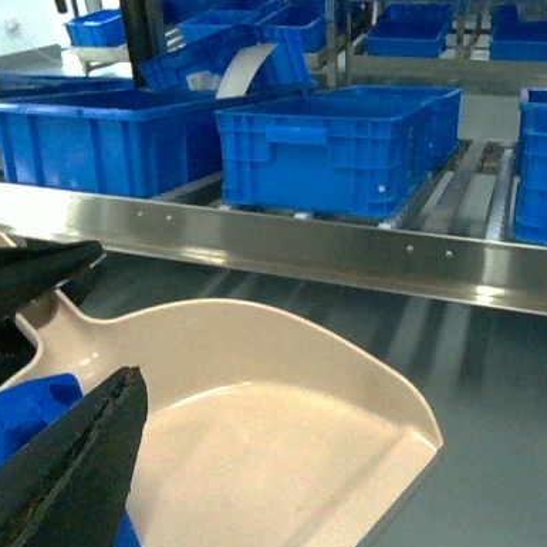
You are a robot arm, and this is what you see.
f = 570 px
The gripper needs to line up with the tray at (x=284, y=422); what side-to-side move does that take? A rough figure will do. Answer: left by 0.03m
Distance of the tray at (x=284, y=422) from the lens? A rough figure will do. Answer: about 0.32m
End effector frame, image vertical: up or down toward the tray at (x=284, y=422)? Answer: down
